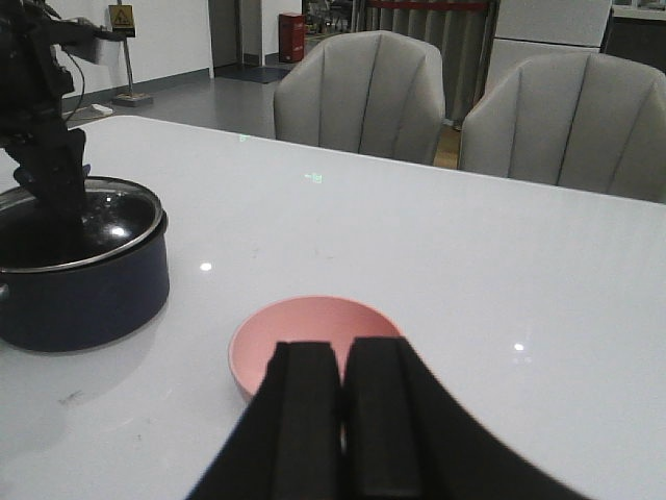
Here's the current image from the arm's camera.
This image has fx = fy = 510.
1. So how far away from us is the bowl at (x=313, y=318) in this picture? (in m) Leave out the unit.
0.442
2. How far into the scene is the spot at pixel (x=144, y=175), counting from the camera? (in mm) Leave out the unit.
833
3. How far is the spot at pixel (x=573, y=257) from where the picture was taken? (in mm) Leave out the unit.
641
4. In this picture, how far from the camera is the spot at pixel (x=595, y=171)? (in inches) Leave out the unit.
47.5
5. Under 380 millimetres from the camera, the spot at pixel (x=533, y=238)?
no
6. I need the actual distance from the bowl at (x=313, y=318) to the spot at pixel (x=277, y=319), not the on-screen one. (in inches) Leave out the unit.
1.3
